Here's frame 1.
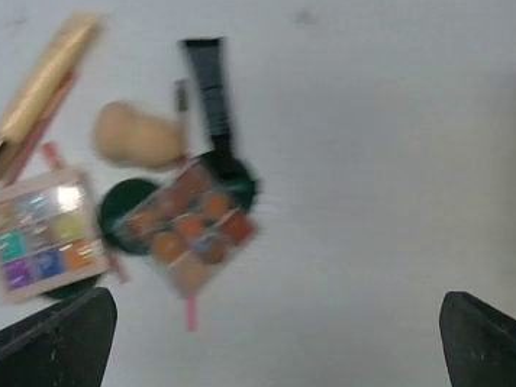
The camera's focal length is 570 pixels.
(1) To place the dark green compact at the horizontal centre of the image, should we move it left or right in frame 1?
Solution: right
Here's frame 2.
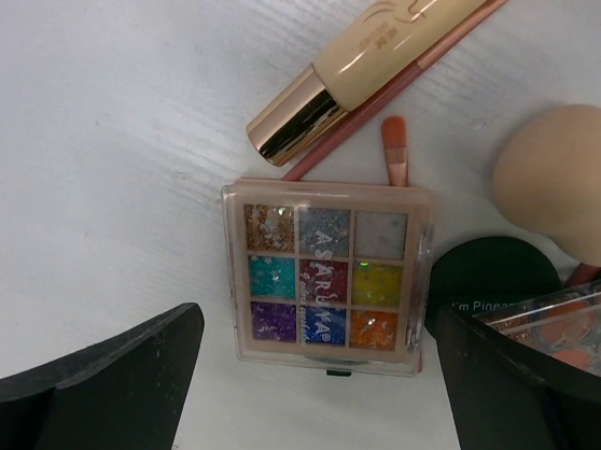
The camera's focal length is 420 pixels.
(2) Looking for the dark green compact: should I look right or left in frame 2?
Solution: right
